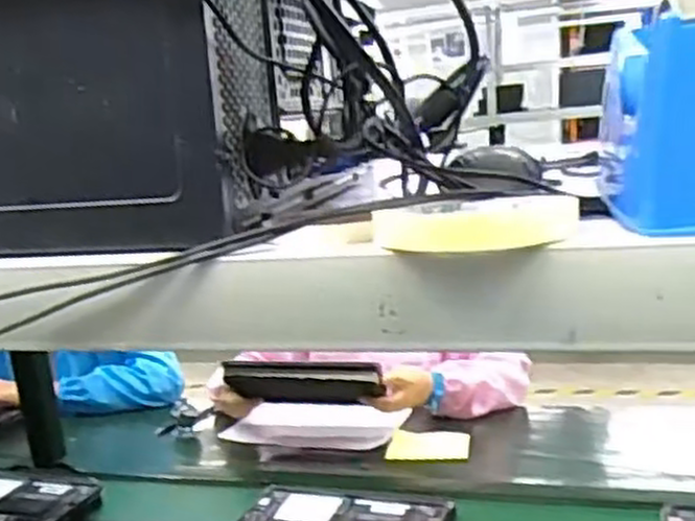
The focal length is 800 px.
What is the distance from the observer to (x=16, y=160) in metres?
0.429

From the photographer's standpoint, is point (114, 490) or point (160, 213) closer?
point (160, 213)

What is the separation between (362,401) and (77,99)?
37.42 inches

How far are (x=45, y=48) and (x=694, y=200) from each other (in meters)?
0.319

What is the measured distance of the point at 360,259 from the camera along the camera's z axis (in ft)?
1.264

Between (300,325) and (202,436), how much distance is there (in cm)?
105.8

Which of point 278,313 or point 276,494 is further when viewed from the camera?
point 276,494

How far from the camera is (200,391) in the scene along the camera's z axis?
5.537 ft

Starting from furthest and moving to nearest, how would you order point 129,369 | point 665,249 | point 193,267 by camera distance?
point 129,369 > point 193,267 > point 665,249

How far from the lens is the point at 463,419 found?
1384mm

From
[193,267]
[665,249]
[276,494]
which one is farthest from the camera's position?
[276,494]

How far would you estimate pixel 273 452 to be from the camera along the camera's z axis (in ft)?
4.610

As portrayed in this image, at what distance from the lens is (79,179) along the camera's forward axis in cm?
42.7

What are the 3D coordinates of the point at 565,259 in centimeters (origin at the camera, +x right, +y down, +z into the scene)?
(9.6, 0.1, 37.0)

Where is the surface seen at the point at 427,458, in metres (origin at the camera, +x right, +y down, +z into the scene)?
(0.123, 0.311, 1.240)

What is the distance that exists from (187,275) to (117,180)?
0.067 metres

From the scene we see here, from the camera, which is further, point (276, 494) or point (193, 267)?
point (276, 494)

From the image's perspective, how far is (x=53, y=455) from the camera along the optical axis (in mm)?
1225

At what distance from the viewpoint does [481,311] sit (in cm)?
38.5

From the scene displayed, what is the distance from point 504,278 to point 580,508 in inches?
30.55

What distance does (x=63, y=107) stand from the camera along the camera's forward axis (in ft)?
1.381

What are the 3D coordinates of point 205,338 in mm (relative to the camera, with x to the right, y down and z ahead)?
(-77, 43, 425)

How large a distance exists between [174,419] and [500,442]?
0.572 meters
